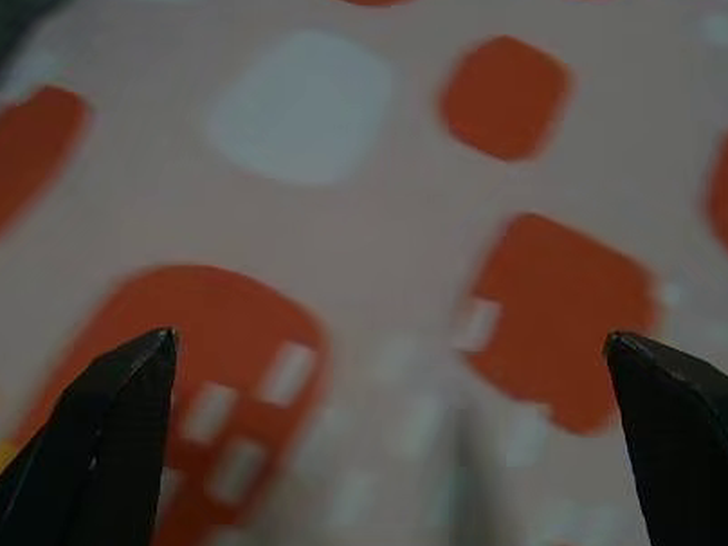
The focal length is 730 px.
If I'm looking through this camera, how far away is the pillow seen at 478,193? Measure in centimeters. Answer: 21.1 centimeters.
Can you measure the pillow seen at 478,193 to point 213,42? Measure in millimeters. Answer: 97 millimeters.
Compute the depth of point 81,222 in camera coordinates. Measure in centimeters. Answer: 19.9 centimeters.
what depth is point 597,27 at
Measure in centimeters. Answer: 24.5 centimeters.
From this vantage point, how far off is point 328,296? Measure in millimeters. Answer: 194 millimeters.
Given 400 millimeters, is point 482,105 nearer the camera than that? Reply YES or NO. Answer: YES.
